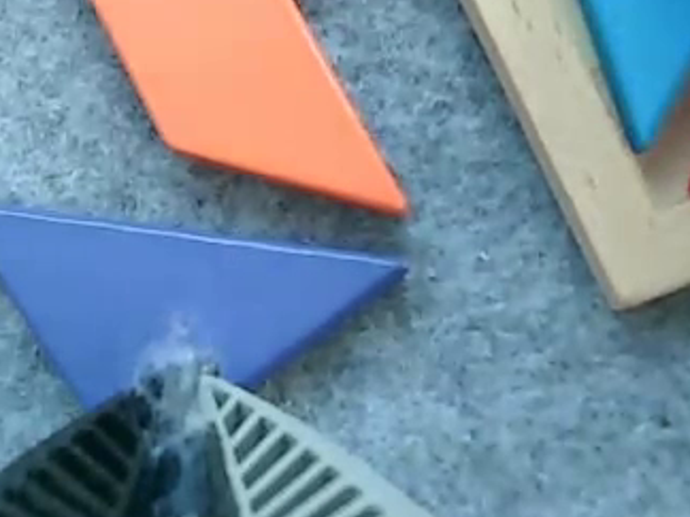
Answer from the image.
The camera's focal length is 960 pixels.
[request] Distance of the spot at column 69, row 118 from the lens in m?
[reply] 0.144 m
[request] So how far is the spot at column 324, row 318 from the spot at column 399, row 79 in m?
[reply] 0.037 m
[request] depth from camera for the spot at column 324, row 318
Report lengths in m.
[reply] 0.130 m
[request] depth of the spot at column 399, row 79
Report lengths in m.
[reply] 0.141 m
